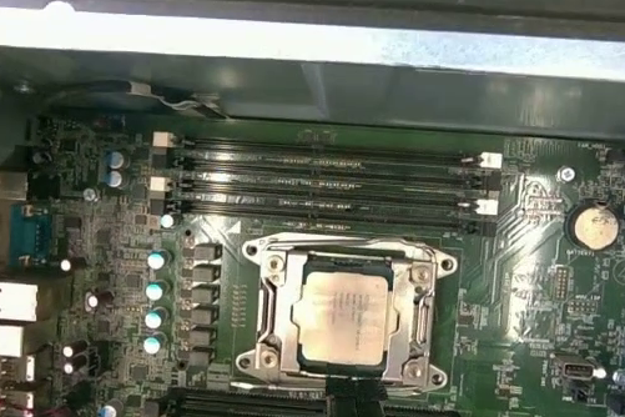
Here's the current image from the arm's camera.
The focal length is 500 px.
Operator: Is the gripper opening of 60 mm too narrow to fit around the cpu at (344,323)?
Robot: Nope.
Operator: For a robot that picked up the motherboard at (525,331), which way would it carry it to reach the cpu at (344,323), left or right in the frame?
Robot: Left.
